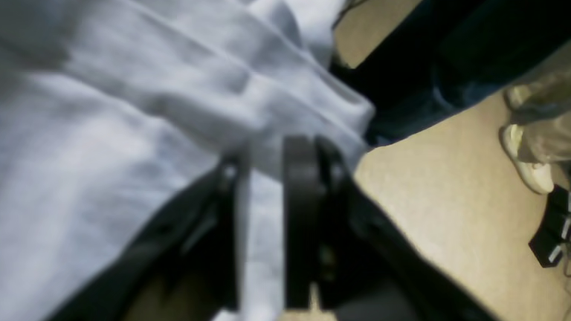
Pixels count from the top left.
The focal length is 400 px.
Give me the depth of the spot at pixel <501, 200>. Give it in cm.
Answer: 141.2 cm
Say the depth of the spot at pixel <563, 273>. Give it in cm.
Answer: 145.4 cm
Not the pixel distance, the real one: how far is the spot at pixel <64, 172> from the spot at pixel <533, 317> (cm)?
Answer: 158.0 cm
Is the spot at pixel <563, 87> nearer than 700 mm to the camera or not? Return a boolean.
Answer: False
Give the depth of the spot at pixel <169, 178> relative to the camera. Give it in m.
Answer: 0.151 m
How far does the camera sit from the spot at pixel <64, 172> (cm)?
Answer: 13.5 cm
